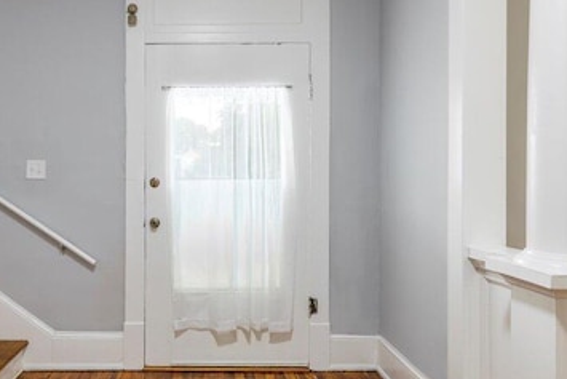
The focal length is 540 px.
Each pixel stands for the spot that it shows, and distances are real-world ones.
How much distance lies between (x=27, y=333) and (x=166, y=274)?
91 centimetres

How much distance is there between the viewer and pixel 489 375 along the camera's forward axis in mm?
2190

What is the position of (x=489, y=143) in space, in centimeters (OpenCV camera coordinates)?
(83, -19, 225)

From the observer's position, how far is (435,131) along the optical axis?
2511 millimetres

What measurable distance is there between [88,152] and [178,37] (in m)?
0.88

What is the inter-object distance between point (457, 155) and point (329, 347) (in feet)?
5.01

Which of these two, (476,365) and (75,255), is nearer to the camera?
(476,365)

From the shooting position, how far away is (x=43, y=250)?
316 centimetres

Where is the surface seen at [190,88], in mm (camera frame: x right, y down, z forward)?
(-558, -601, 3175)

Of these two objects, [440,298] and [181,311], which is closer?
[440,298]

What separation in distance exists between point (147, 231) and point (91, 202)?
385 mm

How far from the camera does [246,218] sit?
318 cm

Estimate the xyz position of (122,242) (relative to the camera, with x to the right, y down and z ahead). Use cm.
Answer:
(-98, 32, 319)

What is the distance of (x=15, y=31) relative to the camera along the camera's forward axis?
10.2 ft

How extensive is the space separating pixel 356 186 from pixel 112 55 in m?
1.67

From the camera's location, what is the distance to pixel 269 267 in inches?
126

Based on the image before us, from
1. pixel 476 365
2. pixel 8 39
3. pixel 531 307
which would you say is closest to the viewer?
pixel 531 307

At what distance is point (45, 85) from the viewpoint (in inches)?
124

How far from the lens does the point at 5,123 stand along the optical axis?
10.3 feet

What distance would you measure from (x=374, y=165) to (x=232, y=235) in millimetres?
958

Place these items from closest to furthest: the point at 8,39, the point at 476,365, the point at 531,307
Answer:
the point at 531,307 < the point at 476,365 < the point at 8,39

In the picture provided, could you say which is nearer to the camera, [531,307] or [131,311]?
[531,307]

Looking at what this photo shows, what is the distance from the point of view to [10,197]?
315 centimetres
